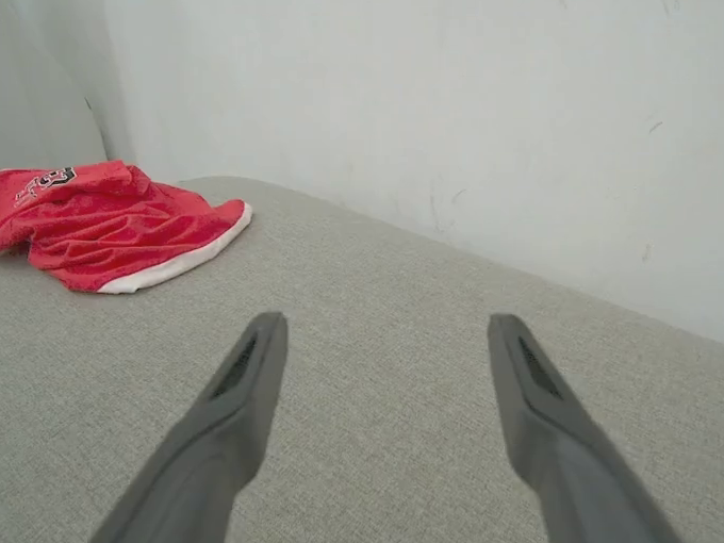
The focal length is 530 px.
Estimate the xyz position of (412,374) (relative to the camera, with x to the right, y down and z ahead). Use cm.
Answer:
(3.1, 6.2, 31.5)

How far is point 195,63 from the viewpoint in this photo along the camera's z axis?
897 mm

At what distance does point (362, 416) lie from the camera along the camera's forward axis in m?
0.285

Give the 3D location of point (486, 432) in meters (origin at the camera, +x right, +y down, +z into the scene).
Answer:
(0.067, 0.086, 0.273)

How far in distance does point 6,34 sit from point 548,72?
2.888 ft

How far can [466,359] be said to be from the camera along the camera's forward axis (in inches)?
12.96

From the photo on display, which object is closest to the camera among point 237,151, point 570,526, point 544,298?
point 570,526

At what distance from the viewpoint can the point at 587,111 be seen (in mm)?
519

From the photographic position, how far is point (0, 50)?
90.6 centimetres

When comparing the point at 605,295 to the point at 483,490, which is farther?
the point at 605,295

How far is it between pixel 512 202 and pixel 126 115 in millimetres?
851

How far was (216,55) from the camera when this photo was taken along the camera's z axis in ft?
2.802

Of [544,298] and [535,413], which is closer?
[535,413]

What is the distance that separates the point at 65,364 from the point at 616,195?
509 mm

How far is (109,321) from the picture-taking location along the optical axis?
37.7 centimetres

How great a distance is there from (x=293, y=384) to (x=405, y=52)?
1.533 ft

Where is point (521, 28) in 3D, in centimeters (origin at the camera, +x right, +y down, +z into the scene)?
(16.1, -24.6, 53.2)

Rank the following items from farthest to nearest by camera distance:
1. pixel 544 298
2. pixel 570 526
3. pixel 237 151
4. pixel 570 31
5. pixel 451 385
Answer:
pixel 237 151
pixel 570 31
pixel 544 298
pixel 451 385
pixel 570 526

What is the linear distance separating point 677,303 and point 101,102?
1139mm

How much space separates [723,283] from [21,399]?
58.7 cm

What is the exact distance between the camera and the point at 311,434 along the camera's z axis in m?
0.276

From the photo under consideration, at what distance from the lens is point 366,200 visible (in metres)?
0.762

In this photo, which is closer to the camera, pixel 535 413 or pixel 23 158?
pixel 535 413
